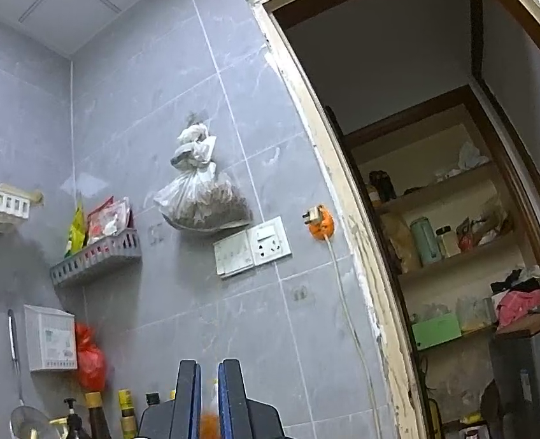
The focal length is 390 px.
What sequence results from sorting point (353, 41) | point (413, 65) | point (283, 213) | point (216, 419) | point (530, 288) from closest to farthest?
point (216, 419)
point (283, 213)
point (530, 288)
point (353, 41)
point (413, 65)

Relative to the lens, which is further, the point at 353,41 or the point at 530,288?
the point at 353,41

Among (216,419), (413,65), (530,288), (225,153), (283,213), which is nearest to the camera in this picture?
(216,419)

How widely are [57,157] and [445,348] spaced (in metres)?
1.897

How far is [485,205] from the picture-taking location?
1913mm

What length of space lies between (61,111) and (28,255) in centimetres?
61.6

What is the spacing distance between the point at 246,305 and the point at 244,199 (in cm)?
23.7

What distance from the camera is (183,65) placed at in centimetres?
109.3

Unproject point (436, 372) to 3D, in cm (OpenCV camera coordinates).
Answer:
(86.7, 72.5, 174.2)

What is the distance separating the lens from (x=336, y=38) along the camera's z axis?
5.511ft

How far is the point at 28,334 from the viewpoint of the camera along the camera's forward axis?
2.563ft

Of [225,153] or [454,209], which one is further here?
[454,209]

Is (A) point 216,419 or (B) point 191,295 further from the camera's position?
(B) point 191,295

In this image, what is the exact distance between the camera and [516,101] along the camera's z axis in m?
1.489

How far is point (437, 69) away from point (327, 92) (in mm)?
663

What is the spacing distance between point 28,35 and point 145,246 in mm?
1044

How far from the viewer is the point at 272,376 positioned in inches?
29.75

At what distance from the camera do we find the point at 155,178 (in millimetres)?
1018

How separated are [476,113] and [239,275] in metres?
1.776

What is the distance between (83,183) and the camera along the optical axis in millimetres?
1150

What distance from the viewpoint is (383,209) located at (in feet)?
6.702

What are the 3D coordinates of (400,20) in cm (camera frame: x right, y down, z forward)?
(64.3, -94.3, 161.1)

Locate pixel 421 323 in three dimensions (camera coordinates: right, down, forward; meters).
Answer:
(0.729, 0.462, 1.704)
